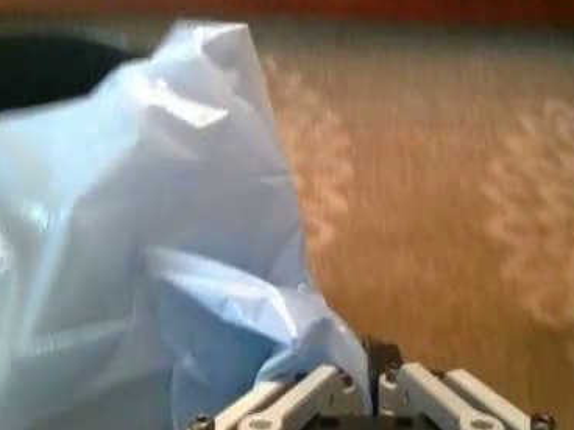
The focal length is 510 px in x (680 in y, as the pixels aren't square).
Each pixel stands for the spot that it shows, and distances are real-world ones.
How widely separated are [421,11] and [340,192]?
0.24 meters

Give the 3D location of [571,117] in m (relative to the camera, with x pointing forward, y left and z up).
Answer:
(0.665, -0.393, 0.101)

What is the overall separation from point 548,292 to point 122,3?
590 mm

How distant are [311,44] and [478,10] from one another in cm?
26.0

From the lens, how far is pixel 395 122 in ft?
2.21

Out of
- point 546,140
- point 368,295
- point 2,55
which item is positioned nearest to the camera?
point 2,55

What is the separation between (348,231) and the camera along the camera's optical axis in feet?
1.84

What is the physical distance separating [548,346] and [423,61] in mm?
406

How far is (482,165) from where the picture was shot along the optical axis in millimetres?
615

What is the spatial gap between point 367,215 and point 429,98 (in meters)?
0.21

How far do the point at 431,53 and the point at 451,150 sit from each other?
0.19m

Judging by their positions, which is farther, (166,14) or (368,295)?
(166,14)

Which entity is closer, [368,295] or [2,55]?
[2,55]

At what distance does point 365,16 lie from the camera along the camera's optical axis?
2.245 ft

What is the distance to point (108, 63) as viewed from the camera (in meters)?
0.30

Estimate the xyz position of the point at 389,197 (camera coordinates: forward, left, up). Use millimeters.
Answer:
(590, -121, 16)

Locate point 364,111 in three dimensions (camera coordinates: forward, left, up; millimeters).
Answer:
(690, -107, 107)

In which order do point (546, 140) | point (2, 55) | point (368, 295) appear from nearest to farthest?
1. point (2, 55)
2. point (368, 295)
3. point (546, 140)

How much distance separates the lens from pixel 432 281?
0.51 m

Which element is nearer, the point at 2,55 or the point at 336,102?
the point at 2,55

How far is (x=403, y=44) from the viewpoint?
0.79 m

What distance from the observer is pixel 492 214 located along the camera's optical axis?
56.5cm

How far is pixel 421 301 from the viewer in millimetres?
498
